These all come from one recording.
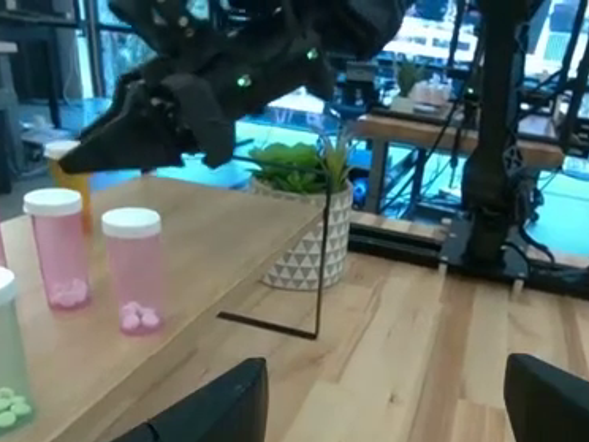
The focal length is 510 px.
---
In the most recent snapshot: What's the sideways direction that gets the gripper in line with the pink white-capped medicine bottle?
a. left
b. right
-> a
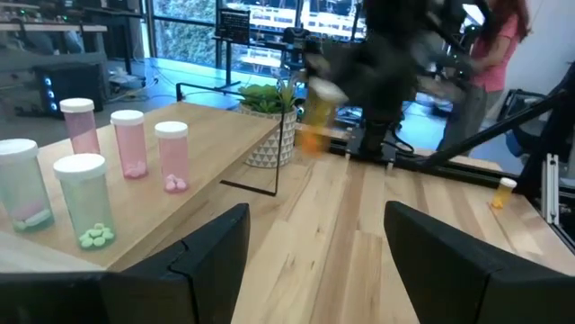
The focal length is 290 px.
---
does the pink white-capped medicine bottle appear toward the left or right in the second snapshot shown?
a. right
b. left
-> b
